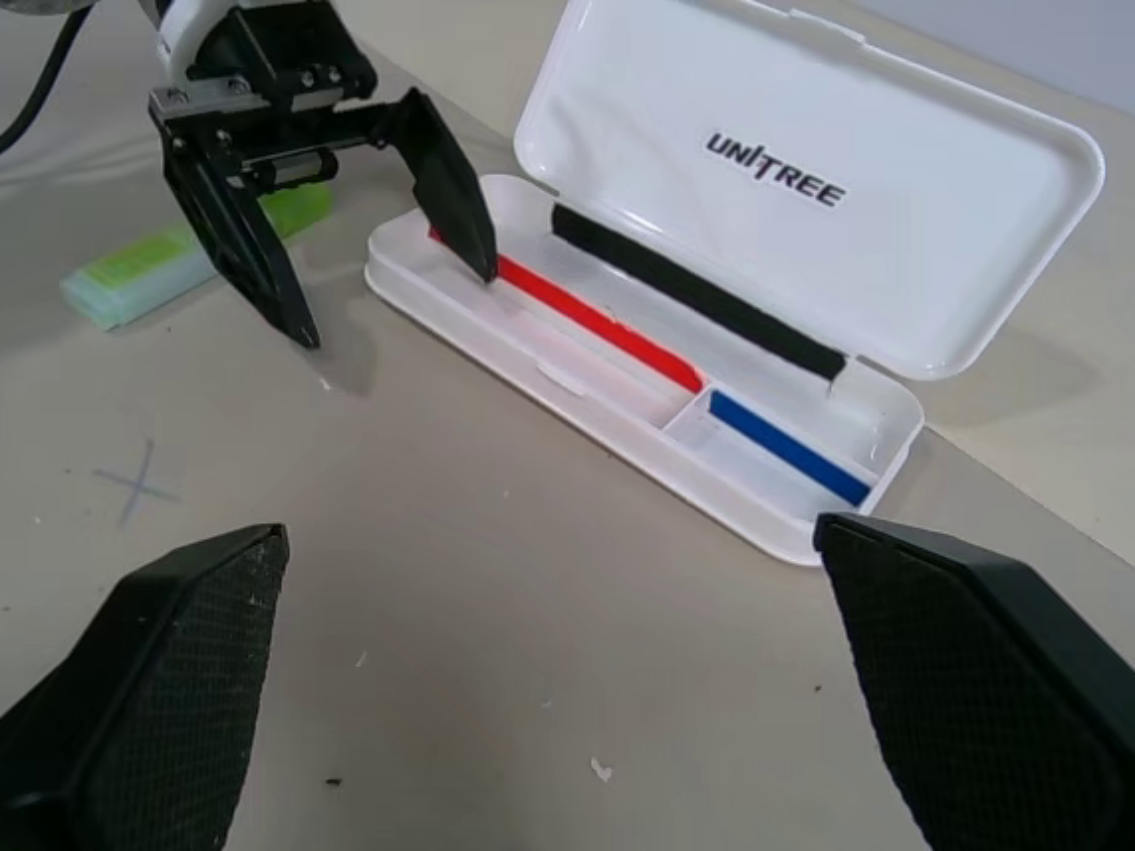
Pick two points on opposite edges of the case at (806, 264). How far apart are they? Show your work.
True size ≈ 20.1 cm
Endpoints: (536, 84), (963, 369)
Size in the image = √((963 − 536)² + (369 − 84)²) = 513 px
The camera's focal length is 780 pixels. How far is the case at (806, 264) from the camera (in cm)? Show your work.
Distance = focal length × true size / size in the image = 780 × 20.1 / 513 = 30.6 cm
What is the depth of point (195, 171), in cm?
24.5
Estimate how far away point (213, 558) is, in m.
0.083
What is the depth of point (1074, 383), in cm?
32.1
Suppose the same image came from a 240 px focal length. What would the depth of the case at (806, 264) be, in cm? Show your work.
Distance = focal length × true size / size in the image = 240 × 20.1 / 513 = 9.4 cm
